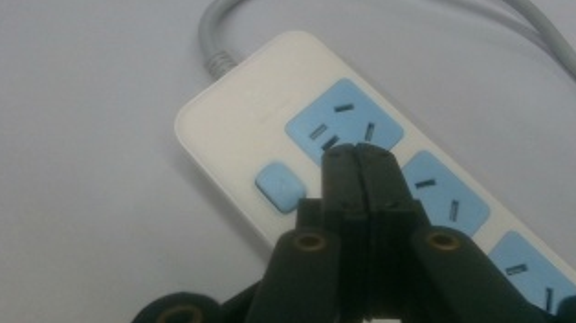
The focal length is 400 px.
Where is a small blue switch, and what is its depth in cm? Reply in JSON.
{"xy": [281, 184], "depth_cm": 14.2}
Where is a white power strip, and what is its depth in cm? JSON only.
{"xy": [305, 182], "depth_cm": 14.3}
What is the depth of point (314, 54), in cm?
16.3
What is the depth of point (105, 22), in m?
0.196
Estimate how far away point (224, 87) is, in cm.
15.6
